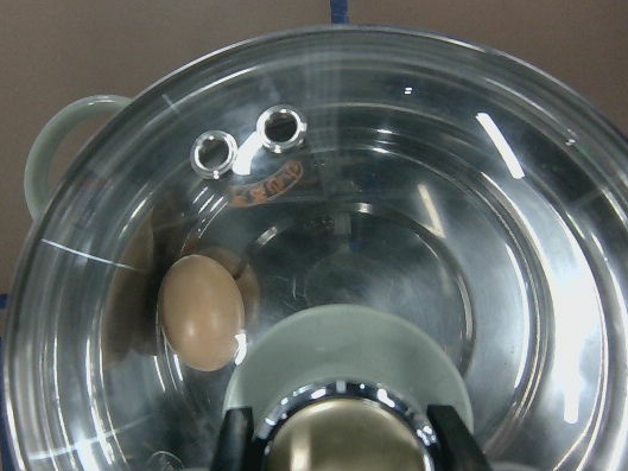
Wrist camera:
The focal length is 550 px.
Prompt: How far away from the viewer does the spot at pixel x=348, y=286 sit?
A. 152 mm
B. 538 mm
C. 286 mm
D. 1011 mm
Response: C

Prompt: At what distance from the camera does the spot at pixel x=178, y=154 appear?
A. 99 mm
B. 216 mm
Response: B

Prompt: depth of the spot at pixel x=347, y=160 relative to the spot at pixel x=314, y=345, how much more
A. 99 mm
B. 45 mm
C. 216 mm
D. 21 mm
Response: A

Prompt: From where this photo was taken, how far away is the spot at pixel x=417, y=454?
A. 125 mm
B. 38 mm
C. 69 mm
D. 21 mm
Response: A

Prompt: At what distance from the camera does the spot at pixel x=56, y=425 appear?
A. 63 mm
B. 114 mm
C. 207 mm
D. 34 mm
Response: C

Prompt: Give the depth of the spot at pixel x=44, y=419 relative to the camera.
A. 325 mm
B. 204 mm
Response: B

